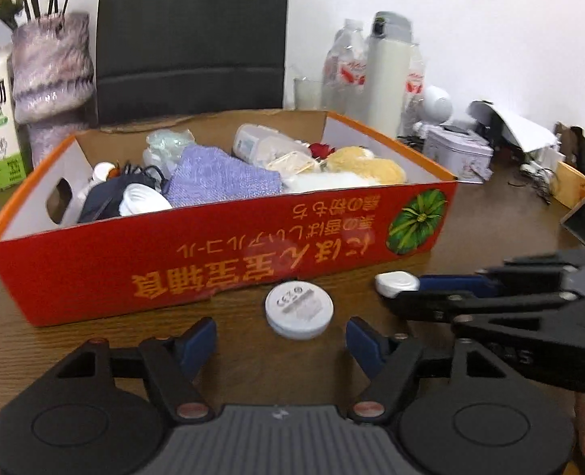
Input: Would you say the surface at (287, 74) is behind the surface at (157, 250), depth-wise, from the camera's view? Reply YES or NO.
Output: YES.
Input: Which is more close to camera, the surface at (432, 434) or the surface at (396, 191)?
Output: The surface at (432, 434).
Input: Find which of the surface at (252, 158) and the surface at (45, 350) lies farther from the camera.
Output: The surface at (252, 158).
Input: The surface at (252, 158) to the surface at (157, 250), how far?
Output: 17.5 cm.
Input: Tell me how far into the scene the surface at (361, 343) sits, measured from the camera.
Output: 11.9 cm.
